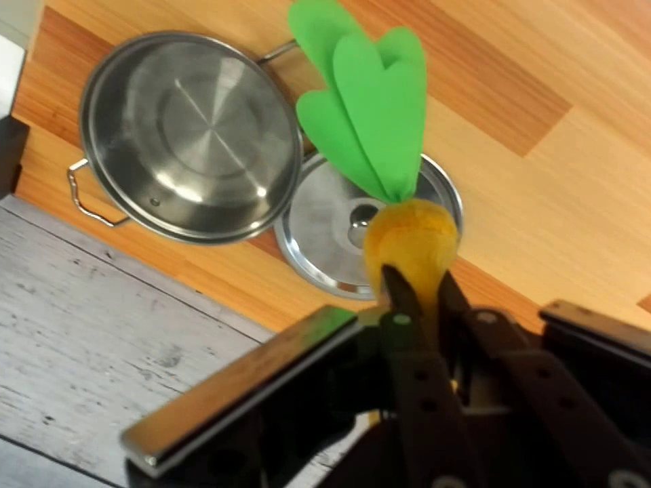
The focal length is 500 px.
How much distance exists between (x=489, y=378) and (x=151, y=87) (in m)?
0.204

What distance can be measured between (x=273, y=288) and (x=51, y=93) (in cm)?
15.6

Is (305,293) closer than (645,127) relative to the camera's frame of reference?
No

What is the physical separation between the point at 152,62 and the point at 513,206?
0.623 ft

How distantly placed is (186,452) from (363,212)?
7.67 inches

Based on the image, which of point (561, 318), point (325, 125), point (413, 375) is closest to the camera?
point (413, 375)

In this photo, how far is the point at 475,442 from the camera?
0.281ft

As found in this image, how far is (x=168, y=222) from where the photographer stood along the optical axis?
0.262 metres

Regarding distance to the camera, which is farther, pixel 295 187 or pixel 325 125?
pixel 295 187

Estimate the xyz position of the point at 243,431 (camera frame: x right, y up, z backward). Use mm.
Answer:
(-14, -33, -89)

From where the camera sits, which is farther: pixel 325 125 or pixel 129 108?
pixel 129 108

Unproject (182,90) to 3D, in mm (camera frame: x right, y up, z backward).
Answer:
(-68, 73, -240)

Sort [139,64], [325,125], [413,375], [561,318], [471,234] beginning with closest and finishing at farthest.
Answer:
[413,375] → [561,318] → [325,125] → [139,64] → [471,234]

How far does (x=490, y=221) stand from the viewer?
26.5 centimetres

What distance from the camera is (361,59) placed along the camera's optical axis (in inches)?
7.01

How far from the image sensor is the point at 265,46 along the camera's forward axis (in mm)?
234

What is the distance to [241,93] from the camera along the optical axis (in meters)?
0.239

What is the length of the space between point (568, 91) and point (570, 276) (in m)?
0.104

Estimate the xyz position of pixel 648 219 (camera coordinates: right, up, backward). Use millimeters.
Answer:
(166, 12, -252)

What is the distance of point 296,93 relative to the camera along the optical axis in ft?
0.794

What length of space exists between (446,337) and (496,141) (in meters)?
0.139

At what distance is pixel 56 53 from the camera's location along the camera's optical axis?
0.243 metres

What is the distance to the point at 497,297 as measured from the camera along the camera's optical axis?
0.943 ft
